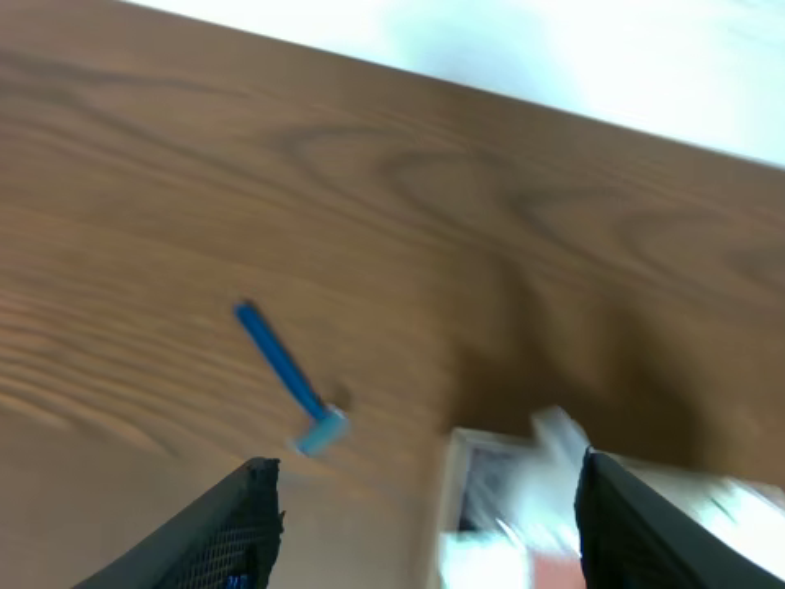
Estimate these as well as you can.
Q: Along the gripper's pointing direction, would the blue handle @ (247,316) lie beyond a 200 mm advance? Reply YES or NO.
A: YES
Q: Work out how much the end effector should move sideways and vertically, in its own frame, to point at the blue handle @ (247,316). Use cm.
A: 12.4 cm to the left and 11.2 cm down
